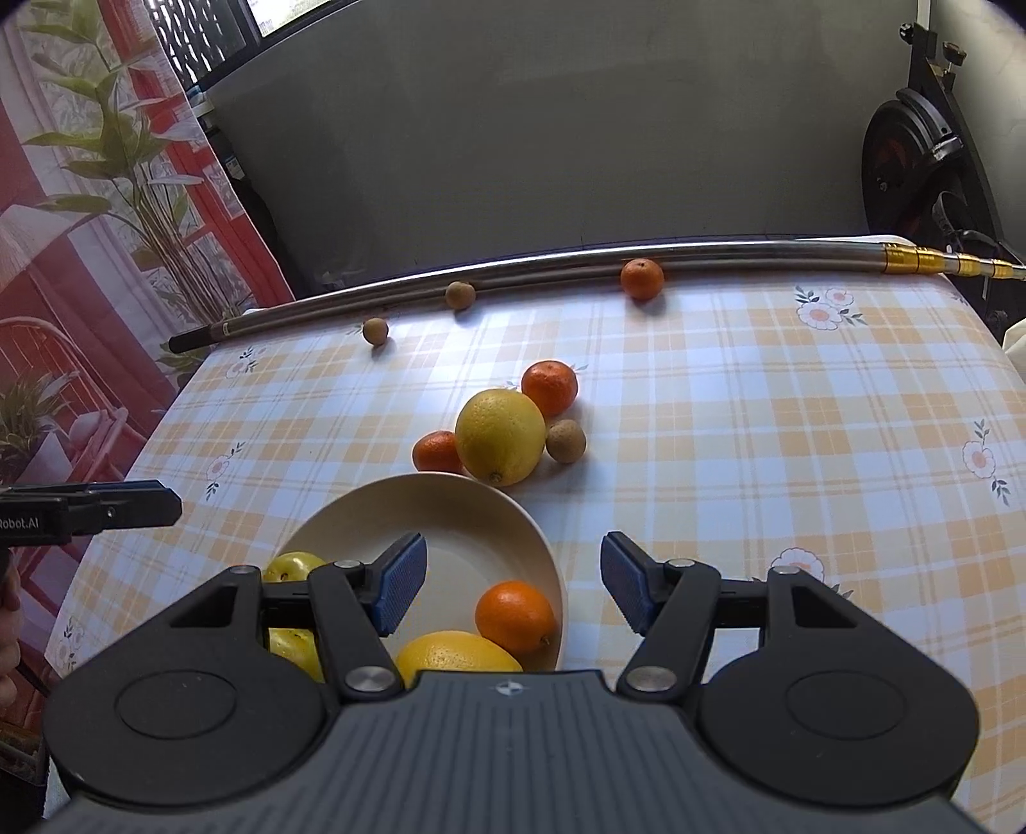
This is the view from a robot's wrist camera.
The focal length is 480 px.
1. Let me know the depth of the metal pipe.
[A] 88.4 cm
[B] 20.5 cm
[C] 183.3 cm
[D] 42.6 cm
D
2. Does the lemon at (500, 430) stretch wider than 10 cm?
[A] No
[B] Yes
A
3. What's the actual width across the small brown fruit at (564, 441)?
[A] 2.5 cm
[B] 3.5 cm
A
